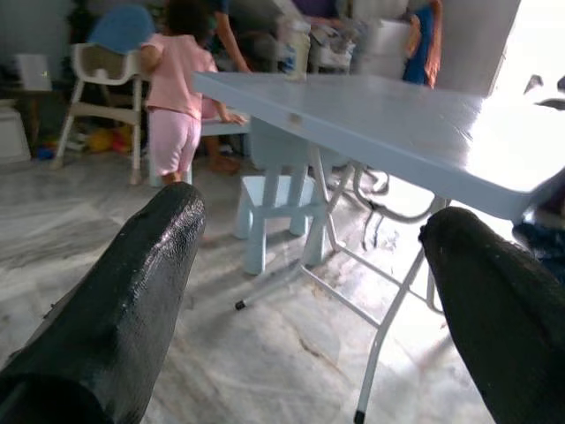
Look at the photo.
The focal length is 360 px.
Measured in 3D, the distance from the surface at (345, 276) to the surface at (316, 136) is 0.91m.
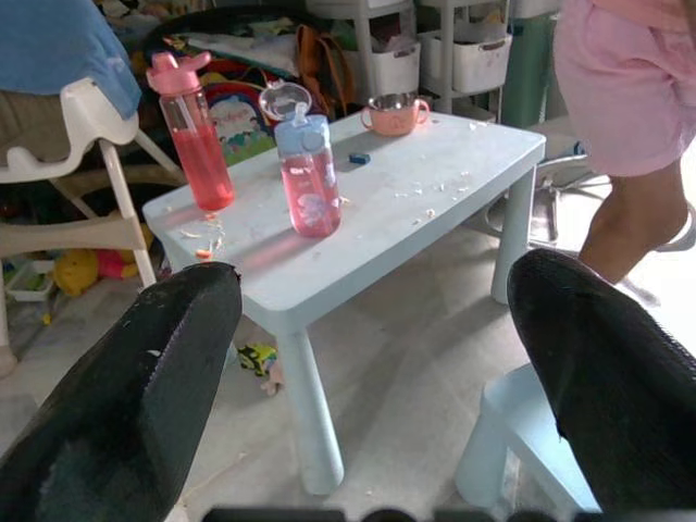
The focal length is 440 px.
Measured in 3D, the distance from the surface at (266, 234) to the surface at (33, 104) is 0.88m.
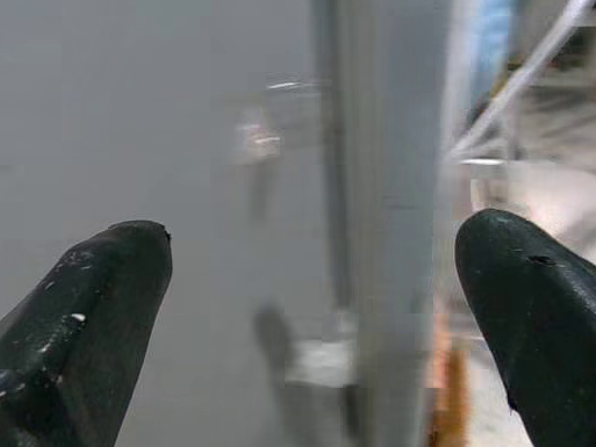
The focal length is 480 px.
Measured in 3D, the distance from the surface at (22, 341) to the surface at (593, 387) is 0.08m.
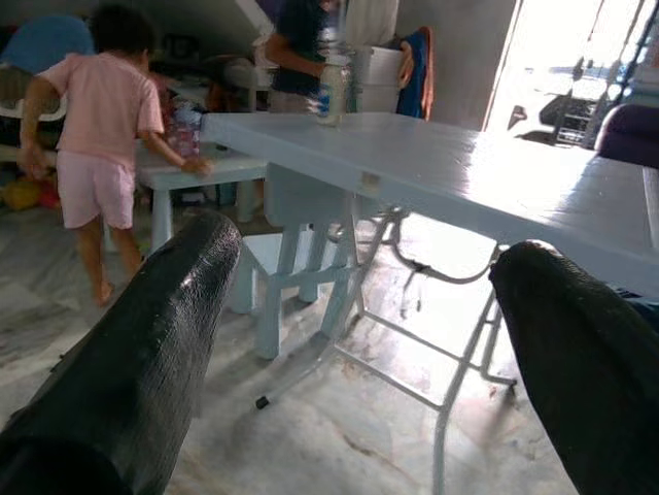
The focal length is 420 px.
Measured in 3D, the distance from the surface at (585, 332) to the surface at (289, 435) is 1.08m.
